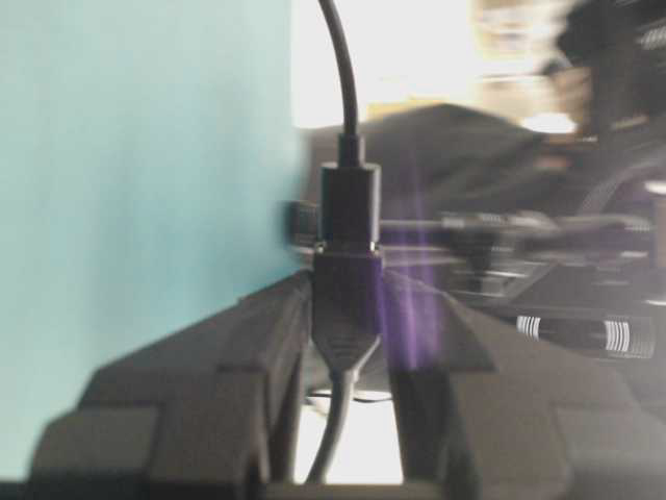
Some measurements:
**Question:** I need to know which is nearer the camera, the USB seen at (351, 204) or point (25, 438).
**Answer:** the USB seen at (351, 204)

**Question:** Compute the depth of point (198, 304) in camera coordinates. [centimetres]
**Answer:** 38.3 cm

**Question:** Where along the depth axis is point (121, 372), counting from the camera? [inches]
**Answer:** 3.2 in

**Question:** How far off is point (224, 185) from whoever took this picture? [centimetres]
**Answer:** 41.1 cm

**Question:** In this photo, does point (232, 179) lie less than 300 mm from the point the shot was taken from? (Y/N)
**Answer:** N

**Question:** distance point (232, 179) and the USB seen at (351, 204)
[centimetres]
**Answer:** 27.5 cm

